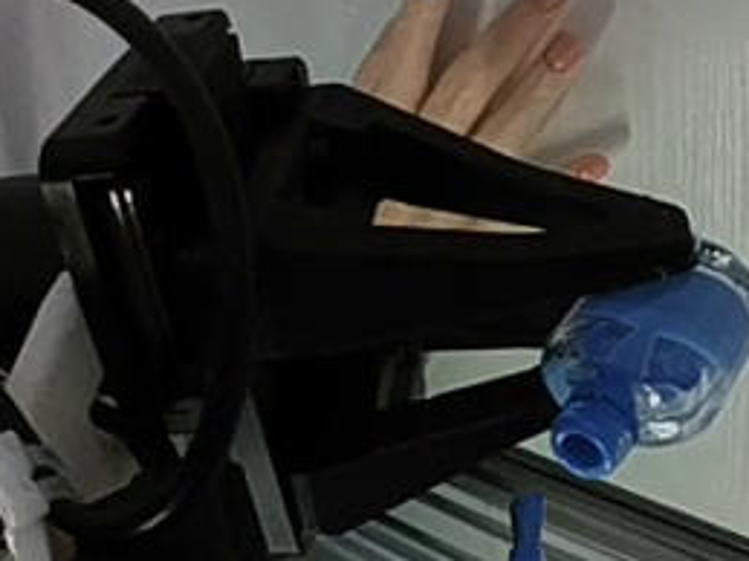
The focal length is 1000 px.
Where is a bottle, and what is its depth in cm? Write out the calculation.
Pixel: (646, 360)
Edge pixels: (622, 292), (690, 436)
Apparent size = √((690 - 622)² + (436 - 292)²) = 159 px
True size ≈ 2.7 cm
Depth = focal length · true size / apparent size = 1000 · 2.7 / 159 = 17.0 cm
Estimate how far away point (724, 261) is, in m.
0.179
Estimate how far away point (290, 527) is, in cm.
17.7
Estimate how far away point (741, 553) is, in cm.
37.7
